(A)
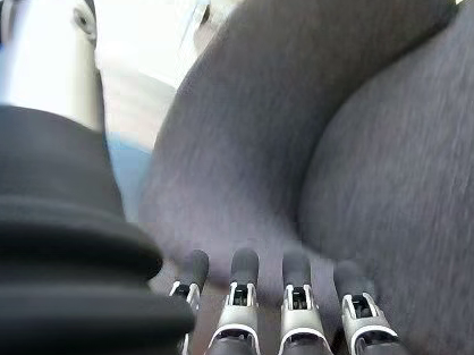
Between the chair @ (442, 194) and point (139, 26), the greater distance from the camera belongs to point (139, 26).
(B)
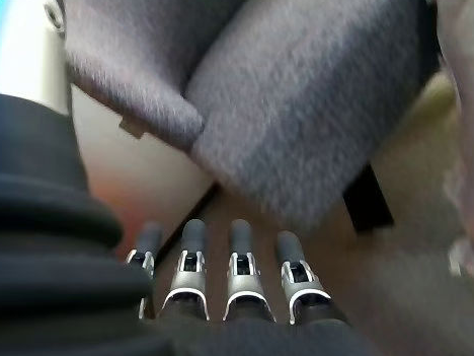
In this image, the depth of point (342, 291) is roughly 632 millimeters.
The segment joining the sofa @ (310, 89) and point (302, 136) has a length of 58 millimeters.
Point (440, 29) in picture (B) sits 394 millimeters from the camera.
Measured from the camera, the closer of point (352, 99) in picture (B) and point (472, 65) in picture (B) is point (472, 65) in picture (B).
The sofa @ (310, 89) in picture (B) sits 400 millimeters from the camera.
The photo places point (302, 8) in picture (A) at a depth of 760 millimeters.
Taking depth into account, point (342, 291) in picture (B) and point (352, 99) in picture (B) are 382 millimeters apart.
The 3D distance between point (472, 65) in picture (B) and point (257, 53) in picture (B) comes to 291 millimeters.
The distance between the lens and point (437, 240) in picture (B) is 573 millimeters.
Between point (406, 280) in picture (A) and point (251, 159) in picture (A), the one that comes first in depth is point (406, 280) in picture (A).
